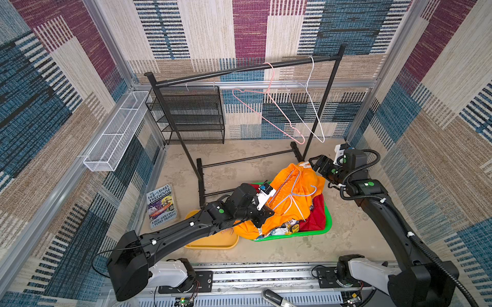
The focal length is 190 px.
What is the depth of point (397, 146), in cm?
86.1
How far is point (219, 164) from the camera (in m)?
1.115
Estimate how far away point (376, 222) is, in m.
0.512
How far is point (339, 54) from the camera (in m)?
0.655
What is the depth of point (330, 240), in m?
0.851
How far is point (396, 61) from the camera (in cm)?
85.9
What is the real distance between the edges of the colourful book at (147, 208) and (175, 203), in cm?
14.0
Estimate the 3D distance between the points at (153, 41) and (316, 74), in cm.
74.2
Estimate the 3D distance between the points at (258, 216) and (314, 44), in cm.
75.0
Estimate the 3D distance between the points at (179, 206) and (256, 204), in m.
0.467
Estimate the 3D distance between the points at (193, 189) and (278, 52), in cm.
76.4
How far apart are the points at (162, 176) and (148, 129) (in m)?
0.292
